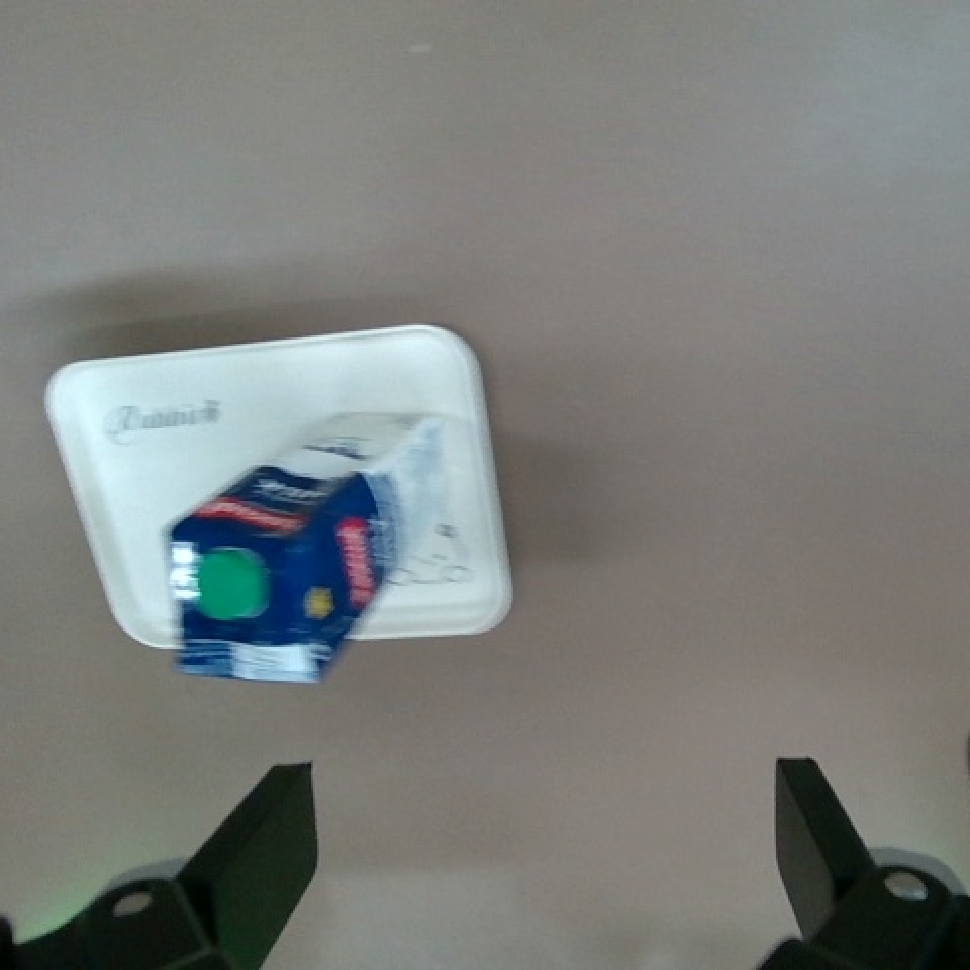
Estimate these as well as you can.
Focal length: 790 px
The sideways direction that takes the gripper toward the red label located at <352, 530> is left.
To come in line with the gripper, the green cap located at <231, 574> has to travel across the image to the right.
